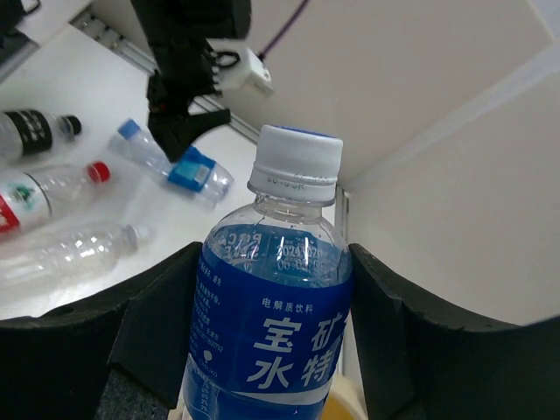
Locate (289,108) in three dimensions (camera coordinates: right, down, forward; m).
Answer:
(0.003, -0.238, 0.828)

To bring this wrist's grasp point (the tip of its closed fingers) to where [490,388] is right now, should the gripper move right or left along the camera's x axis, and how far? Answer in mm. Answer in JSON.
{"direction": "right", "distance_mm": 35}

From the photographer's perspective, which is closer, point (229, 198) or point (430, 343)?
point (430, 343)

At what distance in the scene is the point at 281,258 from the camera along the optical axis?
0.11 metres

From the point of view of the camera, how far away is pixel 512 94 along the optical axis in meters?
0.72

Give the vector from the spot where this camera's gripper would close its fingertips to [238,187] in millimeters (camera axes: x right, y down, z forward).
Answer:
(-98, -61, 579)

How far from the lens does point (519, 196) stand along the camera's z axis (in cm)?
59.9

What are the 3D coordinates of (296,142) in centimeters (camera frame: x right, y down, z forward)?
(0.3, -2.1, 11.3)

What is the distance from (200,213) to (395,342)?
0.59 meters

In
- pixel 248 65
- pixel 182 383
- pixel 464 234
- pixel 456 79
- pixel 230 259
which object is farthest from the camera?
pixel 456 79

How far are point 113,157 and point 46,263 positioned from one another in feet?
0.66

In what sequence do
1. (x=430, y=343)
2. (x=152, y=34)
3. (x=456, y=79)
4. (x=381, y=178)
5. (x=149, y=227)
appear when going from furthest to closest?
(x=381, y=178) → (x=456, y=79) → (x=149, y=227) → (x=152, y=34) → (x=430, y=343)

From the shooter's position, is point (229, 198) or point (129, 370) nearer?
point (129, 370)

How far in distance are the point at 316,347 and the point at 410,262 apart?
2.157 ft

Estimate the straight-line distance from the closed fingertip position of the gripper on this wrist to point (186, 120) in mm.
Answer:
316

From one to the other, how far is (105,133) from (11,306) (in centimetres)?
30.0

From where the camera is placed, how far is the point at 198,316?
11.4 centimetres

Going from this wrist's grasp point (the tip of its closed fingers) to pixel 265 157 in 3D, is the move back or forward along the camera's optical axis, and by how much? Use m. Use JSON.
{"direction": "back", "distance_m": 0.031}

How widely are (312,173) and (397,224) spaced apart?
0.73 m

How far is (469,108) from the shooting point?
768 mm

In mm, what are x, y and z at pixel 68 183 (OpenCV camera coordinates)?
(-299, -33, 464)

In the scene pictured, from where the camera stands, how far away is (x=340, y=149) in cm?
12.1

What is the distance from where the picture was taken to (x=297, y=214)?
121mm

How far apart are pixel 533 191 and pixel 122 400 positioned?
688 millimetres

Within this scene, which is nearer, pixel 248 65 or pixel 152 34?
pixel 152 34

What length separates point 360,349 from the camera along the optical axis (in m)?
0.12

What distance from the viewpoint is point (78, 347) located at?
0.197ft
